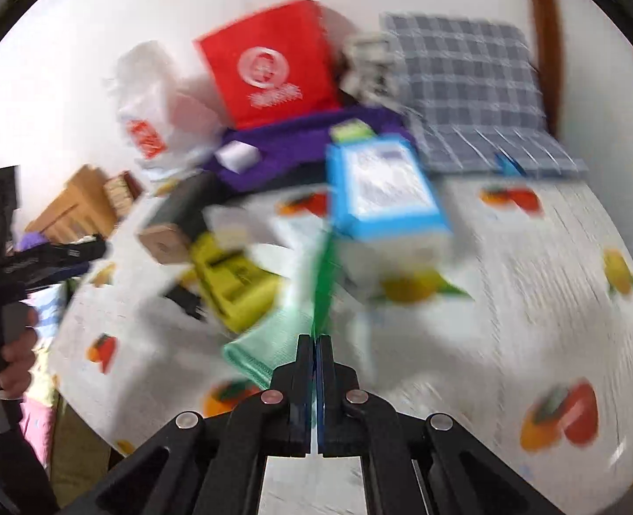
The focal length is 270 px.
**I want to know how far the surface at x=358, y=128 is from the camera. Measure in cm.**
37.7

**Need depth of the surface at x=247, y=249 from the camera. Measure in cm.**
25.2

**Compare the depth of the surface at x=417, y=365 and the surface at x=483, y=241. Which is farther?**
surface at x=483, y=241

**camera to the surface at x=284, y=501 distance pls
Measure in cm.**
12.6

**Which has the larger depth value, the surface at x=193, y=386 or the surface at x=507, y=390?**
surface at x=193, y=386

